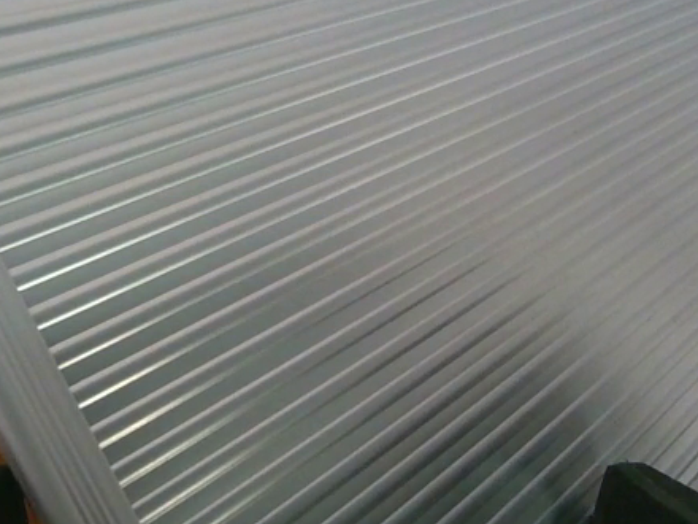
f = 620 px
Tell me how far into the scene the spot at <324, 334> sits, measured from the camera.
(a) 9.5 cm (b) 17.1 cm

(a) 9.5 cm

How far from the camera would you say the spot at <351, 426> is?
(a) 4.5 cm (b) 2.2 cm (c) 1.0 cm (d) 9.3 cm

(d) 9.3 cm

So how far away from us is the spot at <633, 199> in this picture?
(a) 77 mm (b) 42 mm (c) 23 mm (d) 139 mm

(d) 139 mm

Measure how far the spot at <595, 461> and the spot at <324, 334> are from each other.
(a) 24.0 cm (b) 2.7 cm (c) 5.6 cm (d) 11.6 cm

(c) 5.6 cm

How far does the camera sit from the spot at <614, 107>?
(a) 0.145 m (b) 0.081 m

(a) 0.145 m

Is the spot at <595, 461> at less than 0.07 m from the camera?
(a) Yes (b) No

(b) No

